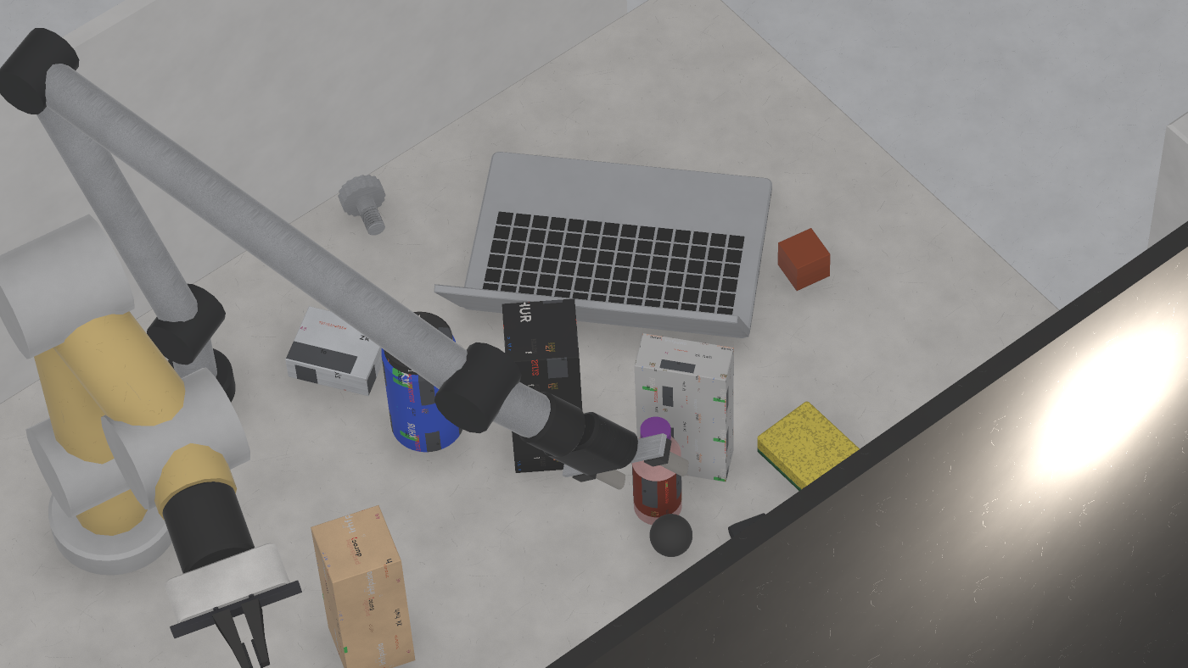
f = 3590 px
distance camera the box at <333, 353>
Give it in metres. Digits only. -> 3.68
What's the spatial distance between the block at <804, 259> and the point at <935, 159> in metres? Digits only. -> 1.25
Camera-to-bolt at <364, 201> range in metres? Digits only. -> 3.80
